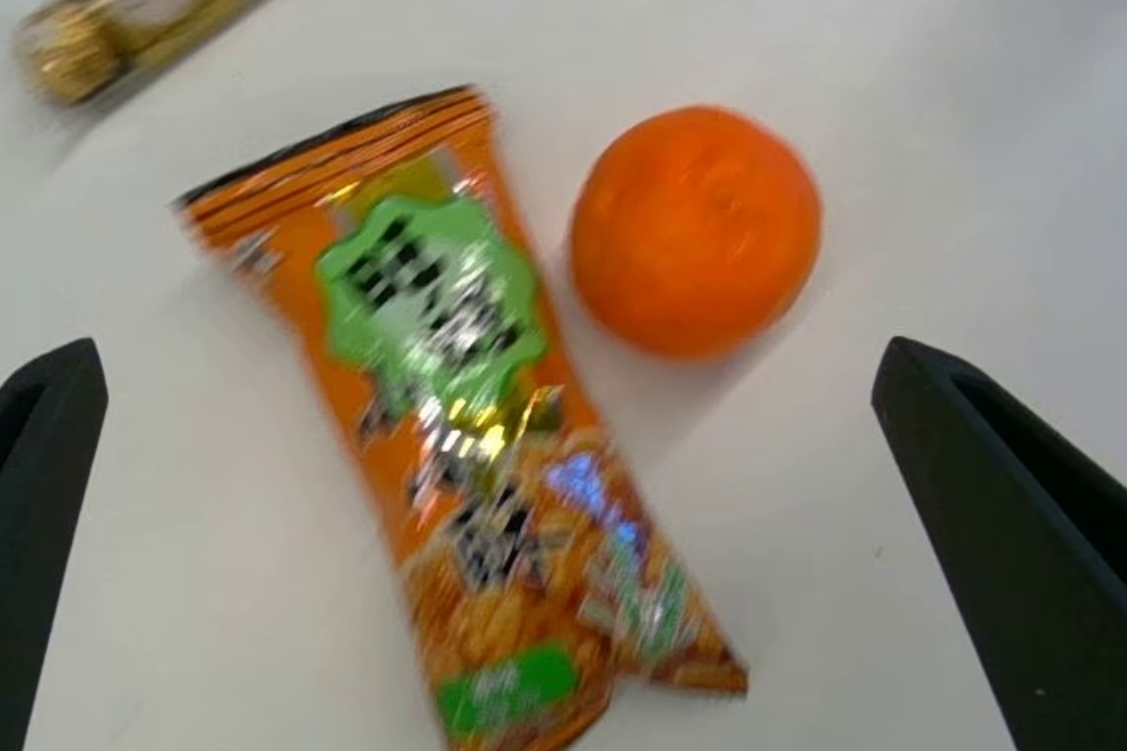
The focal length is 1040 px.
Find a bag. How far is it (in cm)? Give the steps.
Location: (474, 434)
Edges: (321, 133), (591, 726)
Apparent size = sqrt((591 - 321)**2 + (726 - 133)**2) = 652 px
Actual size ~ 21.0 cm
Distance = focal length * actual size / apparent size = 1040 * 21.0 / 652 = 33.5 cm
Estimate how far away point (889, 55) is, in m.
0.362
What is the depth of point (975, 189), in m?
0.353
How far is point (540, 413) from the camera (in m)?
0.313
